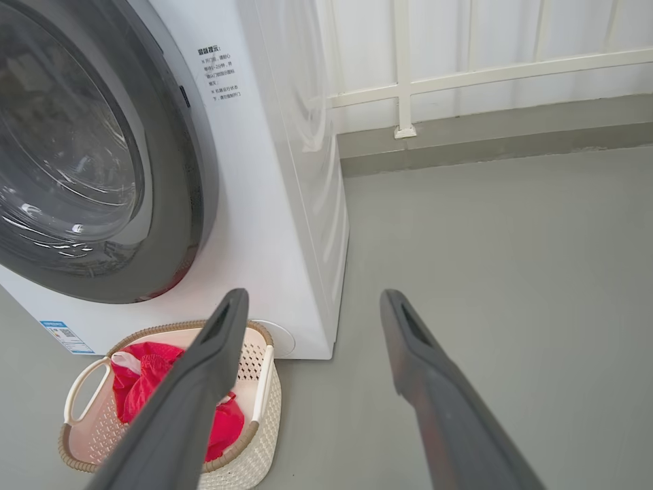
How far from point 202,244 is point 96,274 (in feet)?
0.58

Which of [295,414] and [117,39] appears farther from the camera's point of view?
[295,414]

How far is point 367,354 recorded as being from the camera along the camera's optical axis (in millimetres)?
595

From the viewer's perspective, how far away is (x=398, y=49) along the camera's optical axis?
1021 mm

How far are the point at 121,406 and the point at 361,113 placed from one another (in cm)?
110.8

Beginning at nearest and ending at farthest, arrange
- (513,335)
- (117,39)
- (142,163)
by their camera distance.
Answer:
(117,39)
(142,163)
(513,335)

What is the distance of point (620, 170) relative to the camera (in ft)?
2.96

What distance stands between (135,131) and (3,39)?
0.590 feet

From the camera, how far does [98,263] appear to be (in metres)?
0.45

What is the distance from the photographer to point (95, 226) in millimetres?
458

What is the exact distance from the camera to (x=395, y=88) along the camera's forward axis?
1.09m

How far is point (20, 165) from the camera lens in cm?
44.6

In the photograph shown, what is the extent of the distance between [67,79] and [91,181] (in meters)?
0.15

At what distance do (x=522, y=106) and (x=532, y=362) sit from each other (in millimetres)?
1016

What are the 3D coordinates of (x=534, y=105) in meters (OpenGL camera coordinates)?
(0.725, 0.488, -1.193)

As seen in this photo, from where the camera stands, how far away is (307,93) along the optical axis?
1.641 ft

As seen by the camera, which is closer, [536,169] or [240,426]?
[240,426]

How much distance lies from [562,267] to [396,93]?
2.364 ft

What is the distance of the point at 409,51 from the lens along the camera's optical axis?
1098 mm

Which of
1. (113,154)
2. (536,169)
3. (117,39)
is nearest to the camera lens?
(117,39)

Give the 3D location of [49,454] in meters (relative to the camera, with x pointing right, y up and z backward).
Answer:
(-0.482, -0.366, -0.531)

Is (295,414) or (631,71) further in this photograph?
(631,71)

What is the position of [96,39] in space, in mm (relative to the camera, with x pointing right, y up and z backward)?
(-202, 181, -271)
